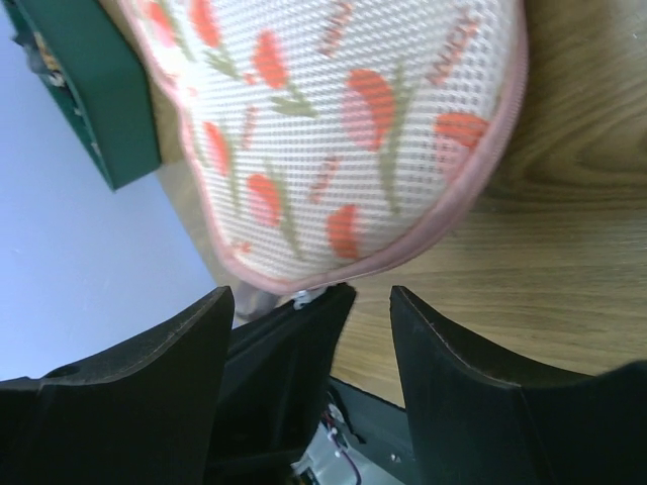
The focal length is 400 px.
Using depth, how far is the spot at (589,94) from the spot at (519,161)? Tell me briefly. About 35 mm.
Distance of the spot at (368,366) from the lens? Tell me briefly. The spot at (368,366) sits about 377 mm away.
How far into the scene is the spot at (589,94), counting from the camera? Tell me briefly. About 128 mm from the camera.
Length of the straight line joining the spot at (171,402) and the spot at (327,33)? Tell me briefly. My estimate is 127 mm.
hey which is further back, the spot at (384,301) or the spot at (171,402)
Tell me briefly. The farther one is the spot at (384,301).
